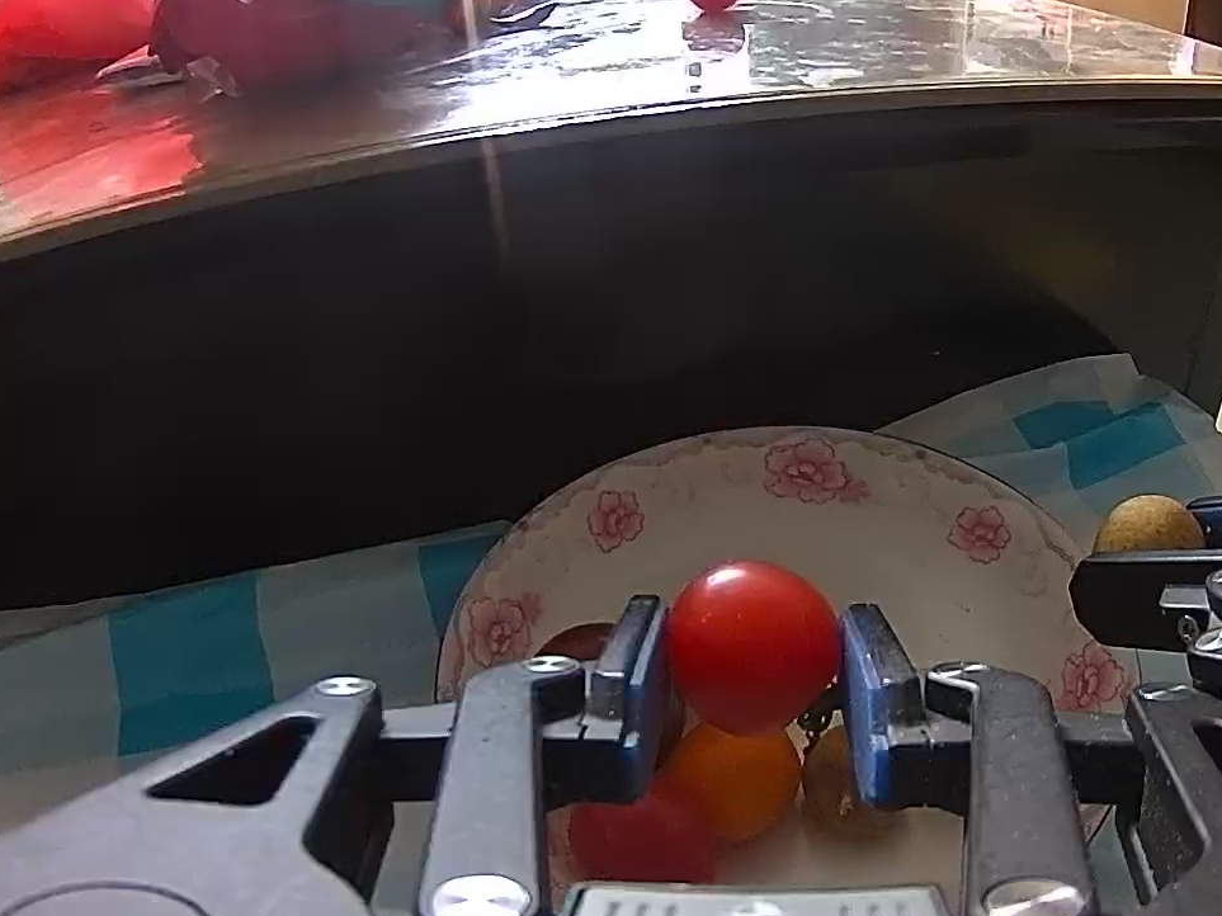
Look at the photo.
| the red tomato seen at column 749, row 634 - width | 2.6 cm. |
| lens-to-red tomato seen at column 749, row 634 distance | 13.6 cm. |
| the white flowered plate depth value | 27.9 cm. |
